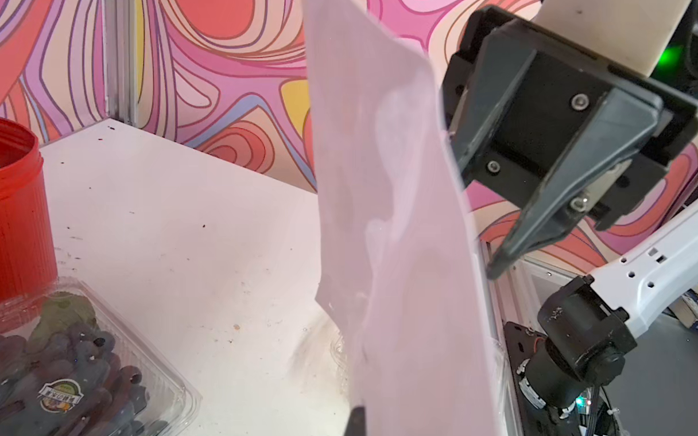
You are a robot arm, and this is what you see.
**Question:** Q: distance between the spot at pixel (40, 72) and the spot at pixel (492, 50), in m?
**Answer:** about 0.693 m

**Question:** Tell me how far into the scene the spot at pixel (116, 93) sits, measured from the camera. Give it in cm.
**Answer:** about 74.2 cm

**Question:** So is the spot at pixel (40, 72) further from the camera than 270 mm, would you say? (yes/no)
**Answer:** yes

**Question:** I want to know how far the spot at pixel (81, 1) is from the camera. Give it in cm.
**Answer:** about 61.6 cm

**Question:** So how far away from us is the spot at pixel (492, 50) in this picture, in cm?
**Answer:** about 15.2 cm

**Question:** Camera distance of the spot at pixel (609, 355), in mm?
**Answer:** about 382 mm

